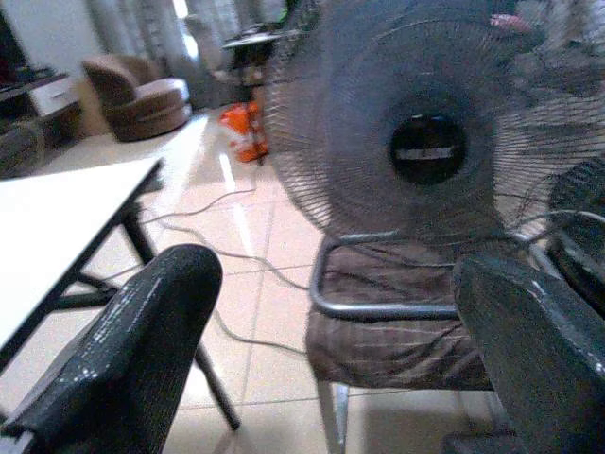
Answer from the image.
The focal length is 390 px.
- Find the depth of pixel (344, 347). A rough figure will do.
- Approximately 60 centimetres.
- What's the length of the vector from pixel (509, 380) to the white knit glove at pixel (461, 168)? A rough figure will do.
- I can't spot any white knit glove.
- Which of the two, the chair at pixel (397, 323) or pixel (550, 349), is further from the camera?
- The chair at pixel (397, 323).
